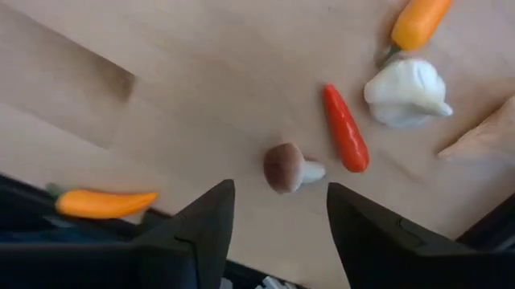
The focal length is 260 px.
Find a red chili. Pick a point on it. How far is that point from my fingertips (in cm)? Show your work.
Where the fingertips would meet: pixel (284, 191), depth ≈ 10.9 cm
Red chili: pixel (344, 128), depth ≈ 13.8 cm
Ahead = object depth − fingertip depth = 13.8 − 10.9 = 2.9 cm
Right of the fingertips ≈ 3.5 cm
Down from the fingertips ≈ -2.8 cm
Distance = √(ahead² + right² + down²) = √(2.9² + 3.5² + (-2.8)²) = 5.3 cm
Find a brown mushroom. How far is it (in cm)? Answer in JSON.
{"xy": [283, 168], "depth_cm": 13.4}
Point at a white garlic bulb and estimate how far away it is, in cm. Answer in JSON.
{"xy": [406, 91], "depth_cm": 12.2}
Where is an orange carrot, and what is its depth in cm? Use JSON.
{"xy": [418, 19], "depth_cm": 11.5}
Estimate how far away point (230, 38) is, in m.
0.124
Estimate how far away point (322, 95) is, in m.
0.141
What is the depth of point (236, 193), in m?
0.166
